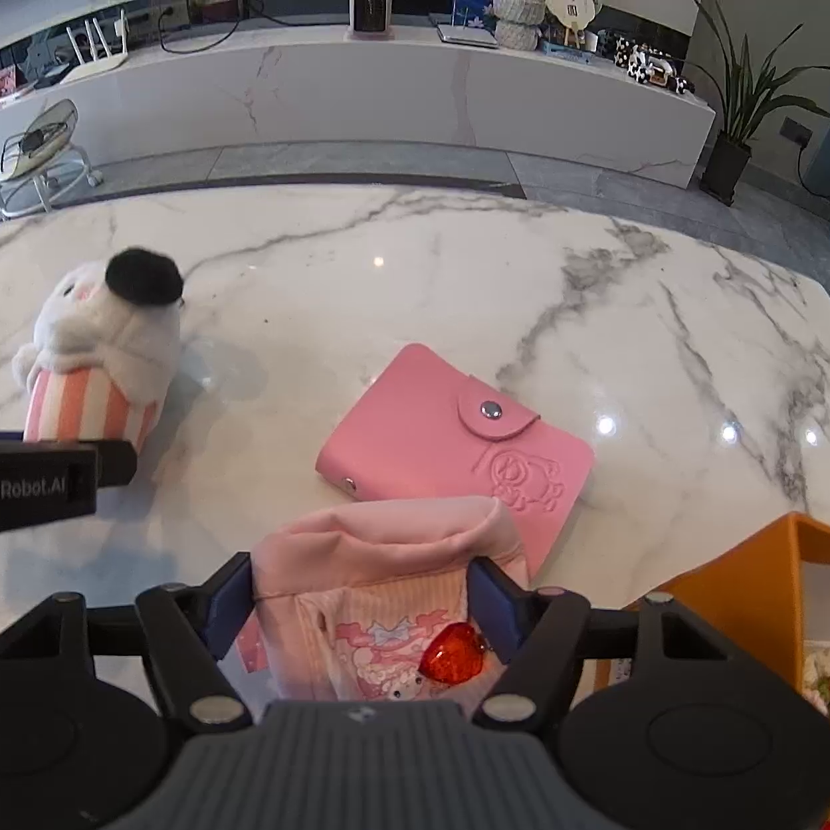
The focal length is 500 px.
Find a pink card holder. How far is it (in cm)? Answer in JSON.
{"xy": [430, 430], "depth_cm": 21.4}
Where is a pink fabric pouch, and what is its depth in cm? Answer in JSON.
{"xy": [356, 586], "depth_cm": 13.2}
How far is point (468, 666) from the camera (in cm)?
12.1
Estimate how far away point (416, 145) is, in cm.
120.2
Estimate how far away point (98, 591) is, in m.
0.197
